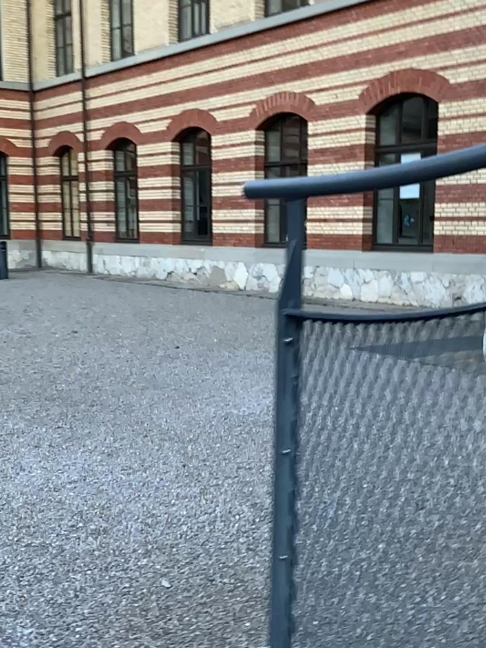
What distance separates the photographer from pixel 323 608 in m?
1.53

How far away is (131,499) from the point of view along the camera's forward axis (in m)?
4.87

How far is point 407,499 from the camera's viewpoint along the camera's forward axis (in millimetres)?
1426

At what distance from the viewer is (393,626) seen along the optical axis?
1.46m

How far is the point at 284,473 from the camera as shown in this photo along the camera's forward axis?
154 centimetres

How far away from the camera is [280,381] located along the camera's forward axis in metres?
1.48

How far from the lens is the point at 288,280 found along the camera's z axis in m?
1.47

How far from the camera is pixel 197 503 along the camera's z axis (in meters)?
4.77

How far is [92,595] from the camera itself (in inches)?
148
